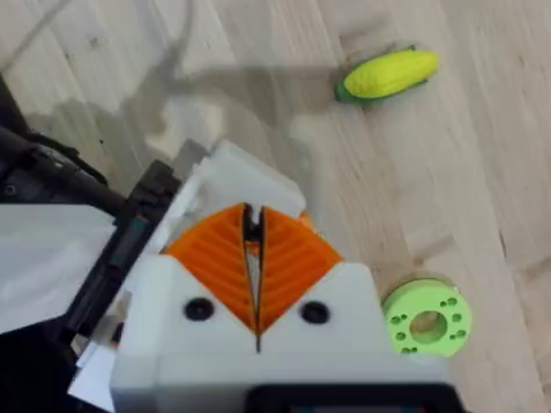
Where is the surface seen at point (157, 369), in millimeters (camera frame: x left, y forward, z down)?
(28, 101, 40)

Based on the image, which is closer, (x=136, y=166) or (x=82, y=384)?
(x=82, y=384)

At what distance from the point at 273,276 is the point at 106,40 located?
0.307 m

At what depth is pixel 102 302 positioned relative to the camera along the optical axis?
0.687 ft

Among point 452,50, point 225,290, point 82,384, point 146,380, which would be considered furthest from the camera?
point 452,50

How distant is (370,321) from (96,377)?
184 mm

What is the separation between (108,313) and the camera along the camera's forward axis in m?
0.217

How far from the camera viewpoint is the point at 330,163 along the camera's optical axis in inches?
15.89

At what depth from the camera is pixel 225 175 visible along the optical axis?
204 mm

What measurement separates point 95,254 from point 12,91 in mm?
252

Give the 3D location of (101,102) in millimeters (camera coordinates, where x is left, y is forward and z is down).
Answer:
(156, 368, -94)

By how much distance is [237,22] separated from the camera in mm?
363

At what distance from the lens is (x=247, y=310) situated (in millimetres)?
129

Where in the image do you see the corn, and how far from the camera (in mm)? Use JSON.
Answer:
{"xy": [387, 74], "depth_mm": 357}

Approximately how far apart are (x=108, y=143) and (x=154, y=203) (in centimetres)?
20.9

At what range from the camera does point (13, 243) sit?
0.487ft

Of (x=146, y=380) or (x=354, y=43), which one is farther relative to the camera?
(x=354, y=43)

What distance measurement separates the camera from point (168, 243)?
205 millimetres
